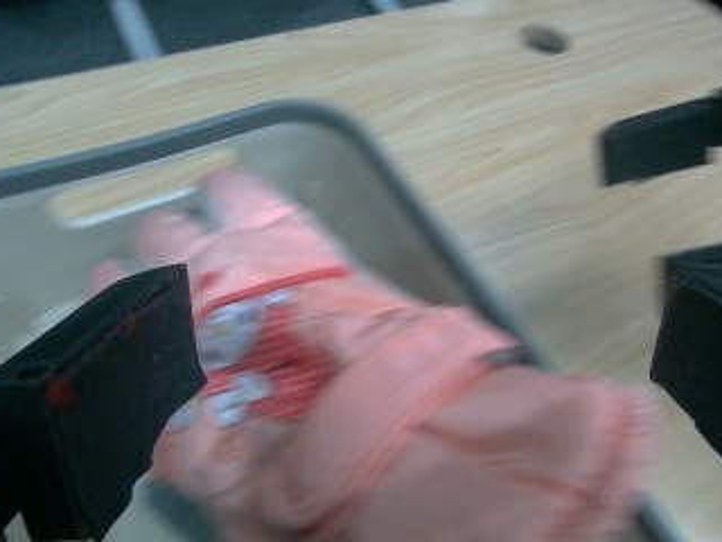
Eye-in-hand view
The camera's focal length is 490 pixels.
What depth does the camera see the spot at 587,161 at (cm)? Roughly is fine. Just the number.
37
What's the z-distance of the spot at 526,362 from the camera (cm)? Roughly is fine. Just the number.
18
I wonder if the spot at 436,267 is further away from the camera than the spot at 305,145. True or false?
false
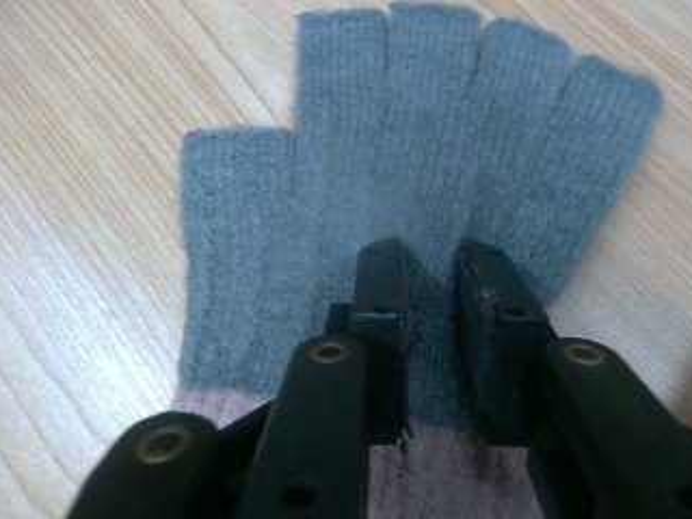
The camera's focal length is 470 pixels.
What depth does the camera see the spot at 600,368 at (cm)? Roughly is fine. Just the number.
6
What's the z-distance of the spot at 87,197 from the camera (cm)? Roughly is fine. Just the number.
13
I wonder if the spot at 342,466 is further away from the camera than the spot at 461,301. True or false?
false
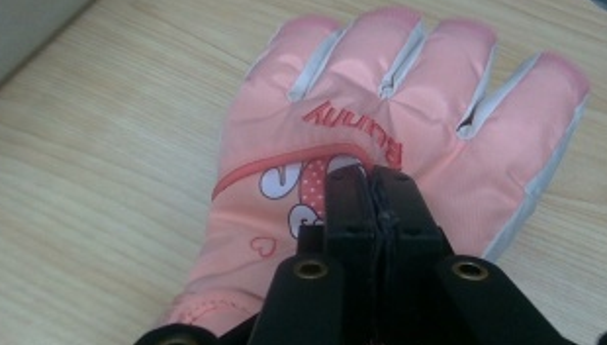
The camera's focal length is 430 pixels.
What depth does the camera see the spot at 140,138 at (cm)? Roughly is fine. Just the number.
22
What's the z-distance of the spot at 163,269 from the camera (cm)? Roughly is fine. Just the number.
19
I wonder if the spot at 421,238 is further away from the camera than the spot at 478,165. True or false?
false
